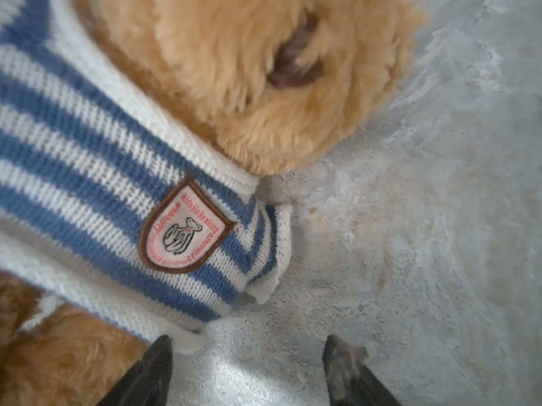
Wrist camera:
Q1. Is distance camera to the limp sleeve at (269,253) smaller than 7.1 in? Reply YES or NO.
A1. YES

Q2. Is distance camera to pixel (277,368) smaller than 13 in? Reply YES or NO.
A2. YES

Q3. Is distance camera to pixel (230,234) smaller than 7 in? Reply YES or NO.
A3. YES

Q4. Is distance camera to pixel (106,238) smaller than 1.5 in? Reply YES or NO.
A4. NO

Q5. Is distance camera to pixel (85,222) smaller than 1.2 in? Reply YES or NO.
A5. NO

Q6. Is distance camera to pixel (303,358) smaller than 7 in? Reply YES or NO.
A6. YES

